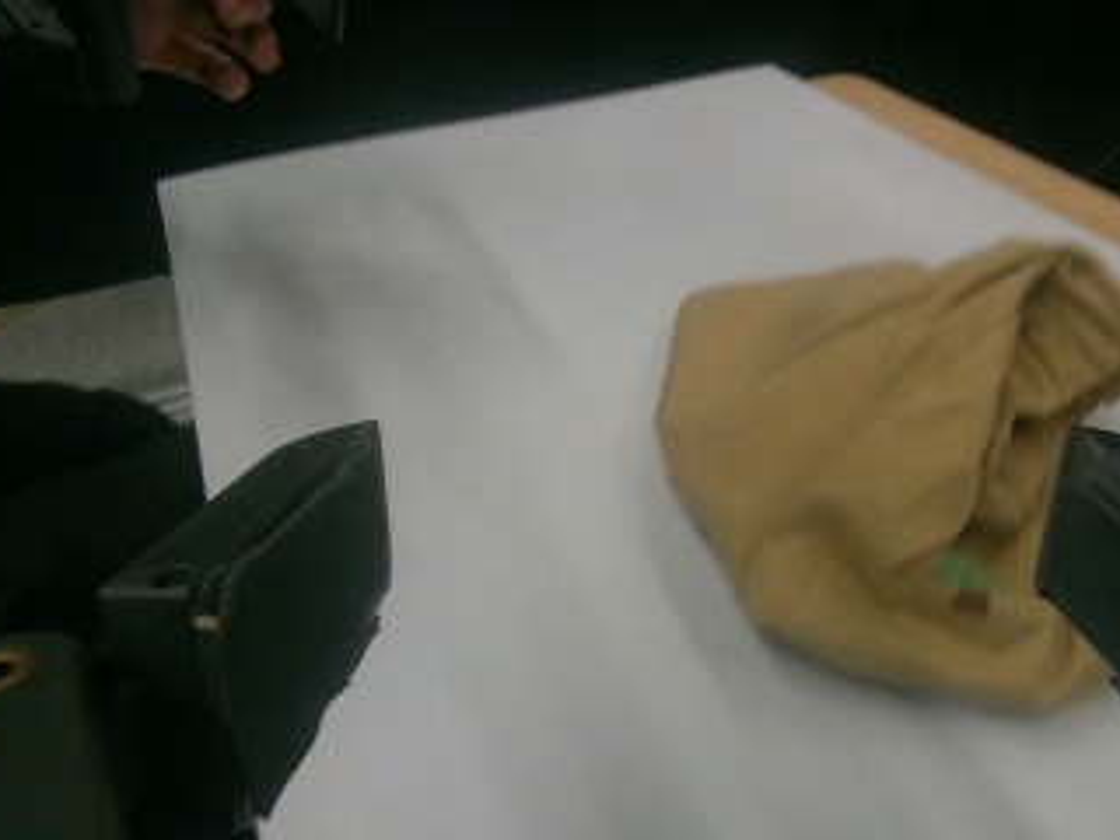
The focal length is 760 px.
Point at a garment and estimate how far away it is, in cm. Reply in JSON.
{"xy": [890, 460], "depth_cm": 22.1}
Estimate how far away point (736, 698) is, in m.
0.239
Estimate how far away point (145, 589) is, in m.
0.058
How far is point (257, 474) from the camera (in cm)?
7.8
